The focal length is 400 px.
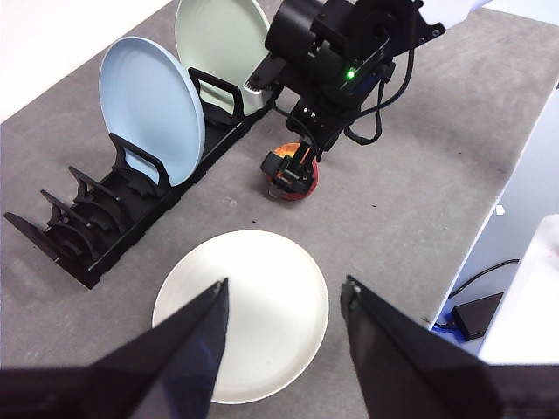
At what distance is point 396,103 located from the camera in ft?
2.140

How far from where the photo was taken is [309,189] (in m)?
0.544

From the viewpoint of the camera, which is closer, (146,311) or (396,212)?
(146,311)

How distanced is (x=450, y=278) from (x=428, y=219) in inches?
3.34

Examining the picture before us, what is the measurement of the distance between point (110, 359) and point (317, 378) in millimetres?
384

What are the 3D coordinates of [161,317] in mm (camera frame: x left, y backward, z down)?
(145, -464, 125)

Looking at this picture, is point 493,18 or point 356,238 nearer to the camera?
point 356,238

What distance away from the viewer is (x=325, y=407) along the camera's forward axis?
41.2cm

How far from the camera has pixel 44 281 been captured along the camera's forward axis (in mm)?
531

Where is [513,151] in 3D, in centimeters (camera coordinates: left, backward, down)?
(-32.5, -57.2, -8.5)

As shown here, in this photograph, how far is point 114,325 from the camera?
0.486 m

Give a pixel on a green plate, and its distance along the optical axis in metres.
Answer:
(219, 44), 0.613 metres

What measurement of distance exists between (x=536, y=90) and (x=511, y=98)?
0.147 ft

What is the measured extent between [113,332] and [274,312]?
197 mm

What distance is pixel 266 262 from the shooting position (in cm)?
50.5

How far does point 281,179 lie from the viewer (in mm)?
508

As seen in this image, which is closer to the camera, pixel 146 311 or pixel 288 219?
pixel 146 311

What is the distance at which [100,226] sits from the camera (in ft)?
1.800
